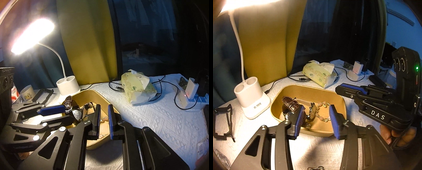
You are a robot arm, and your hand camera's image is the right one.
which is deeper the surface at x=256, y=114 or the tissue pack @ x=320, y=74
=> tissue pack @ x=320, y=74
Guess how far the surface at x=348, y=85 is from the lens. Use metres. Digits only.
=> 0.154
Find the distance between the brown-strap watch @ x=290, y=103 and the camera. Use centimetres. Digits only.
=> 13.7
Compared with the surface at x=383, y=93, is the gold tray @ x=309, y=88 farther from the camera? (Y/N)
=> Y.
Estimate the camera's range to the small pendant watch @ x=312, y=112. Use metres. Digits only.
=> 0.182
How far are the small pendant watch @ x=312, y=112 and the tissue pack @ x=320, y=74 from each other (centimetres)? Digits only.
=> 14.5
